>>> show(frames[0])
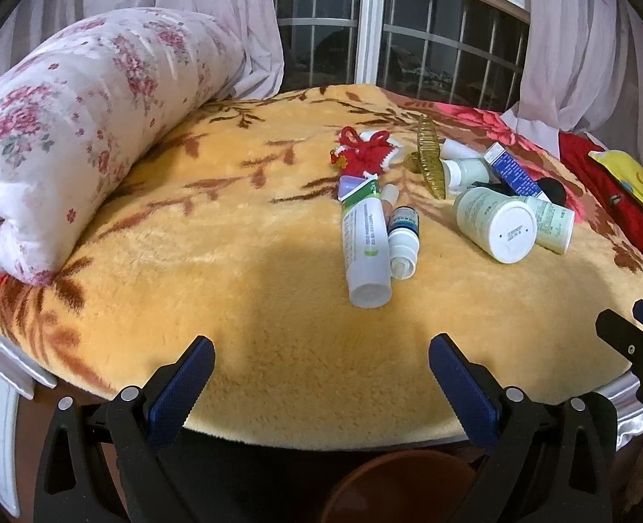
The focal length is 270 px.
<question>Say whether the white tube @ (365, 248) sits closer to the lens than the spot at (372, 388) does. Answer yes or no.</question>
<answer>no</answer>
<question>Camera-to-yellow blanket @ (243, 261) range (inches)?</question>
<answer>6.1 in</answer>
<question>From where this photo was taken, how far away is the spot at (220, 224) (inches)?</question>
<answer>7.4 in</answer>
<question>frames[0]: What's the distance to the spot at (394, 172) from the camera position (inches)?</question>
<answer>11.8 in</answer>
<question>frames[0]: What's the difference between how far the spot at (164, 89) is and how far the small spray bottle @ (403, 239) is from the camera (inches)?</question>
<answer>3.3 in</answer>
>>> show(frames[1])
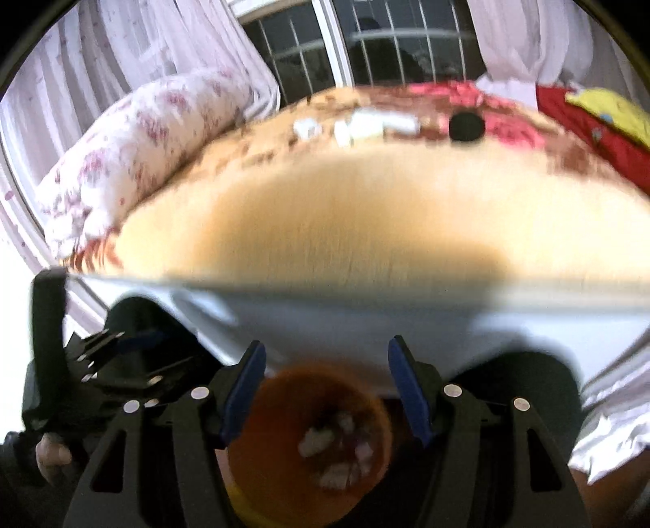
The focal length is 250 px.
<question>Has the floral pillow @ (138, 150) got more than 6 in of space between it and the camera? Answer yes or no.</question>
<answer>yes</answer>
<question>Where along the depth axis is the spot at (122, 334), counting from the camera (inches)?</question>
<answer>7.1 in</answer>
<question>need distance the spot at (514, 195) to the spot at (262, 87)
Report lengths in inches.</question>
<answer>32.0 in</answer>
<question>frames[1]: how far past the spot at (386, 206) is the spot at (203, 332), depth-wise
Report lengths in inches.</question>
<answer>11.2 in</answer>
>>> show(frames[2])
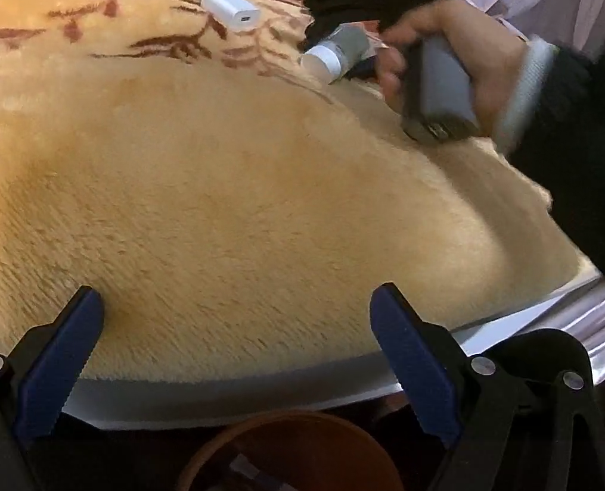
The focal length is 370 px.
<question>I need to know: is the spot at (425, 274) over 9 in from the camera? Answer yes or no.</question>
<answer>no</answer>
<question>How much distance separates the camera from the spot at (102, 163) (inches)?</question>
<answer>4.6 in</answer>
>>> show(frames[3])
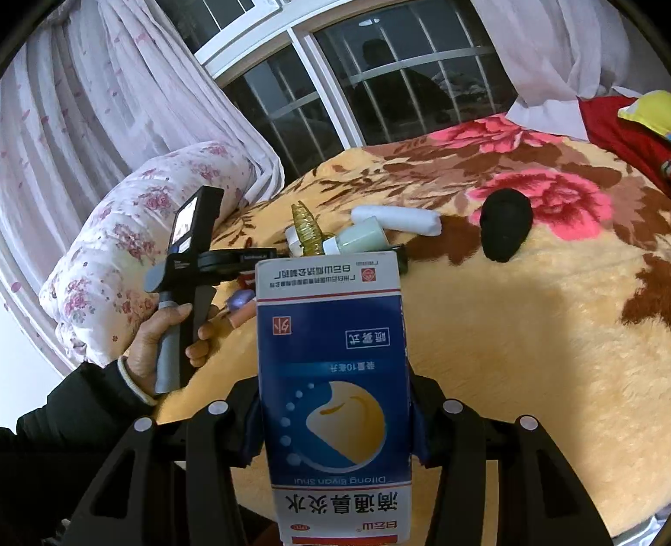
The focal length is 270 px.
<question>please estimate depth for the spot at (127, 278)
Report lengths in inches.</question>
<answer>14.2 in</answer>
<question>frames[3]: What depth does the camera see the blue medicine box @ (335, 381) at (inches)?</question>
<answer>3.2 in</answer>
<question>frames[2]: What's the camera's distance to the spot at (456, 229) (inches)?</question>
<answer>7.4 in</answer>
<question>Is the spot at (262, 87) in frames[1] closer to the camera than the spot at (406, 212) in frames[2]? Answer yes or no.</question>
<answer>no</answer>
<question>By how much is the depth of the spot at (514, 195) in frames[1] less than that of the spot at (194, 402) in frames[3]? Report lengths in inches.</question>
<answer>2.1 in</answer>
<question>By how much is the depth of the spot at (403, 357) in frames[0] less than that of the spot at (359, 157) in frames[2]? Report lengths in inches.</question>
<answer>2.5 in</answer>
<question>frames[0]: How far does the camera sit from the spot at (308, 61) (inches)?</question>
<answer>24.3 in</answer>
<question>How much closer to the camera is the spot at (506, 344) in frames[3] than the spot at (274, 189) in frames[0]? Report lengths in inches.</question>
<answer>4.8 in</answer>
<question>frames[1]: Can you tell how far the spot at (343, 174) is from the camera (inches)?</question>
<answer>7.7 in</answer>
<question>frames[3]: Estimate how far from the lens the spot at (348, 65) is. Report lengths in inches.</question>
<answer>22.6 in</answer>
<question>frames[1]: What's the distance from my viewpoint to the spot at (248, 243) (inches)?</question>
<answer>7.6 in</answer>
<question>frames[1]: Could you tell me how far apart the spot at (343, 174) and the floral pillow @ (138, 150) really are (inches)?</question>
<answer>16.2 in</answer>
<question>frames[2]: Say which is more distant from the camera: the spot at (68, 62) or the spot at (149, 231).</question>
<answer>the spot at (68, 62)</answer>
